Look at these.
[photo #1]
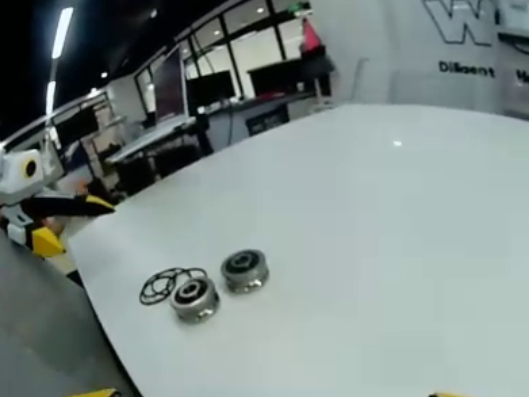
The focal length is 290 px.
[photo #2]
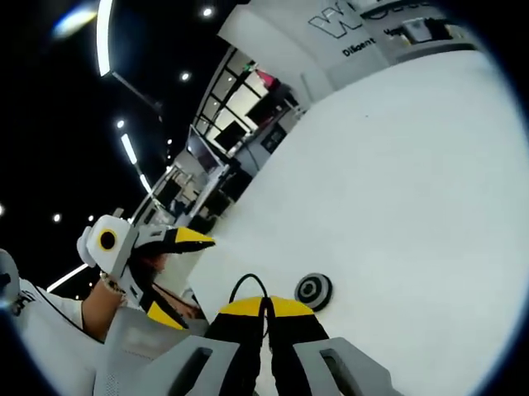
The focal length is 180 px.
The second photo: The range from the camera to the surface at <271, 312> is 8.2 cm.
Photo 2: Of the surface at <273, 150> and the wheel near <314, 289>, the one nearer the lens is the wheel near <314, 289>.
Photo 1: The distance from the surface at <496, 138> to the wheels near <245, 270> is 65.1 cm.
